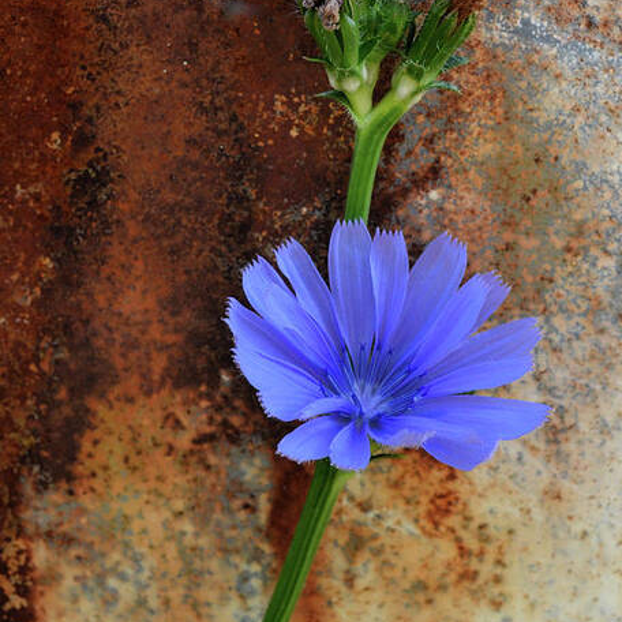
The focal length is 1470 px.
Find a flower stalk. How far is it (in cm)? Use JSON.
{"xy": [371, 150], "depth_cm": 17.5}
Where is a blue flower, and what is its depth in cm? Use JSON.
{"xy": [382, 349], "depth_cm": 17.1}
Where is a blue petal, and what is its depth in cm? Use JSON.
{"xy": [486, 415], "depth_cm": 16.5}
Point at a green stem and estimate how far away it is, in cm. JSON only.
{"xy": [325, 471], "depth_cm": 16.3}
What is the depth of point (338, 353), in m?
0.171
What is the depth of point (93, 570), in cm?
18.9
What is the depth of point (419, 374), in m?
0.168
